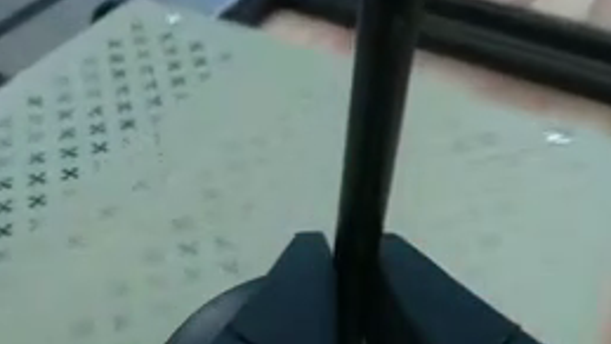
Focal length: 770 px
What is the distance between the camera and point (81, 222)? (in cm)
25.6 centimetres
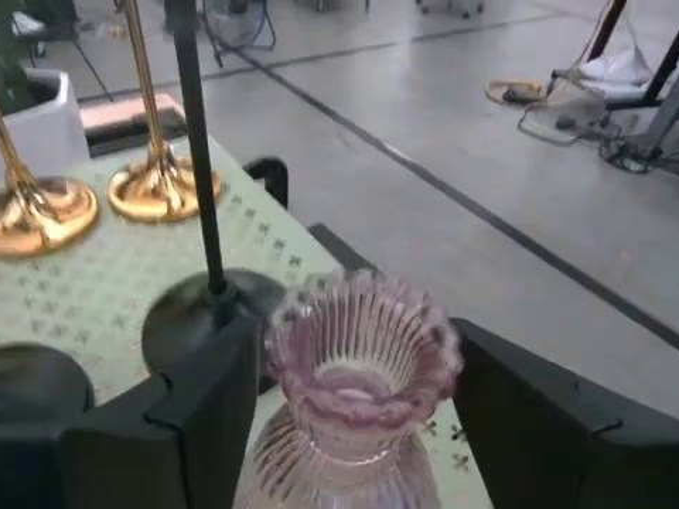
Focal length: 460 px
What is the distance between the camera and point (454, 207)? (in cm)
197.5 centimetres
